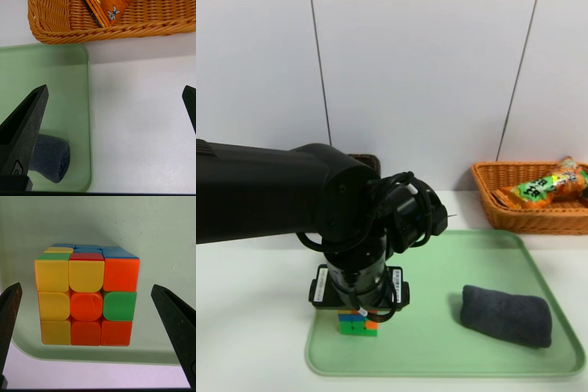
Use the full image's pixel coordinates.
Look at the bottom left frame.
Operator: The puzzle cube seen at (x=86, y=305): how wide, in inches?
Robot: 0.7in
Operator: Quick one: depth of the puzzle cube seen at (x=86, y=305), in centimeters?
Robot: 10.1cm
